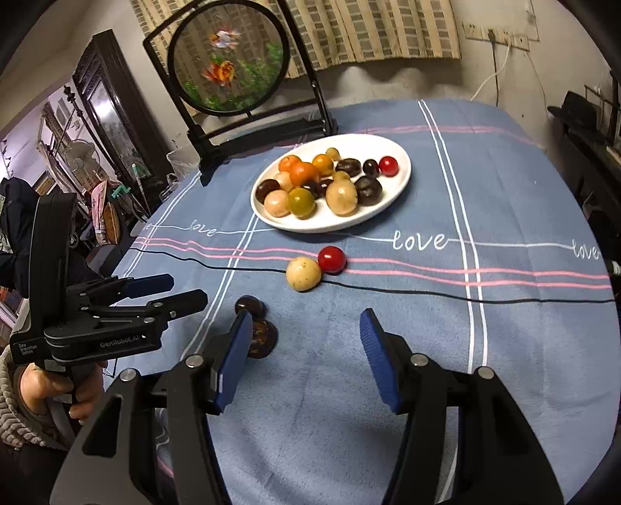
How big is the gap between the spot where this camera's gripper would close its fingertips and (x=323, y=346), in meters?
0.107

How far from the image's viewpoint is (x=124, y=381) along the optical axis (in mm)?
55

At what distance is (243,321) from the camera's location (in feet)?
0.345

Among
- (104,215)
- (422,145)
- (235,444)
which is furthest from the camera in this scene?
(104,215)

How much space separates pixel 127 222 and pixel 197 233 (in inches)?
95.55

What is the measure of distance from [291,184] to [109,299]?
12.30 inches

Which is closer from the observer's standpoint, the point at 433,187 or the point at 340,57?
the point at 433,187

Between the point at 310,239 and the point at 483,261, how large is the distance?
0.712 feet

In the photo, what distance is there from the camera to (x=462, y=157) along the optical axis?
302 mm

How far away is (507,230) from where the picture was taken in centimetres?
20.7

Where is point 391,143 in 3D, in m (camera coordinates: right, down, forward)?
(0.140, -0.184, 0.352)

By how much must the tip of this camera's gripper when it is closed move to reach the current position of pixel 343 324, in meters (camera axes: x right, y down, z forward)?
(0.034, 0.034, 0.099)

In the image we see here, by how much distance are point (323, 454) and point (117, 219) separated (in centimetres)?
210.9

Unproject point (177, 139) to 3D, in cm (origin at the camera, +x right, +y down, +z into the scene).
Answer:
(-91.9, -80.8, 137.0)

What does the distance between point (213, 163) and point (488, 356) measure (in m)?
0.697

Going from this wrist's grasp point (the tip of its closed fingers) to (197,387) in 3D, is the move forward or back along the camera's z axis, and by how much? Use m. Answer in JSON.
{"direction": "back", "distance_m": 0.064}

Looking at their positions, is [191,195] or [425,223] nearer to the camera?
[425,223]

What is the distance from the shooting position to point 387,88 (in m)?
0.849

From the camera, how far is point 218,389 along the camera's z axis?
6.7cm

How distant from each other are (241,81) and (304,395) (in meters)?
0.570

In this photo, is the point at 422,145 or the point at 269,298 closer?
the point at 269,298

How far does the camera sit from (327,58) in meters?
0.742

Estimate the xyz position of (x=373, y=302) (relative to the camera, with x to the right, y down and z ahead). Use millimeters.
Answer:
(67, 50, 231)

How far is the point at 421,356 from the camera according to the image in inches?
2.99

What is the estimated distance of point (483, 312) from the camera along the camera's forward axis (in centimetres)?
17.4

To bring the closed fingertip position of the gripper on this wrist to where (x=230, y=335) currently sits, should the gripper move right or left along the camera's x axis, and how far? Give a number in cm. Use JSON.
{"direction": "left", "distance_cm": 3.4}

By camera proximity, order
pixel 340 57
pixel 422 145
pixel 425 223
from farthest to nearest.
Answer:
pixel 340 57 → pixel 422 145 → pixel 425 223
